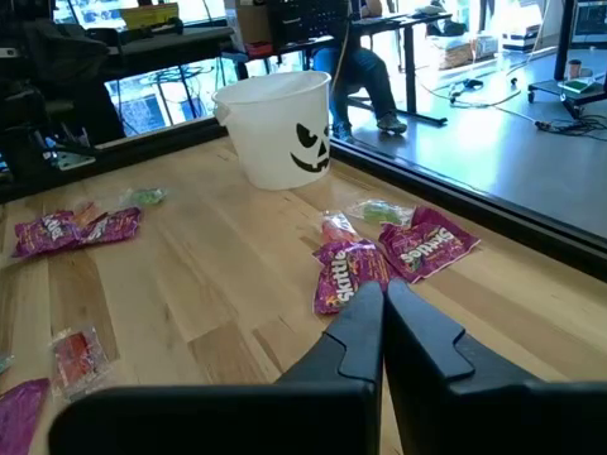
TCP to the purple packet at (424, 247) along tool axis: 23.8 cm
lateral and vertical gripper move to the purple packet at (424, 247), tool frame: Right: 5.9 cm / down: 8.7 cm
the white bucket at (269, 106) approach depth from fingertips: 37.2 cm
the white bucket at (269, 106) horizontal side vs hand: Left
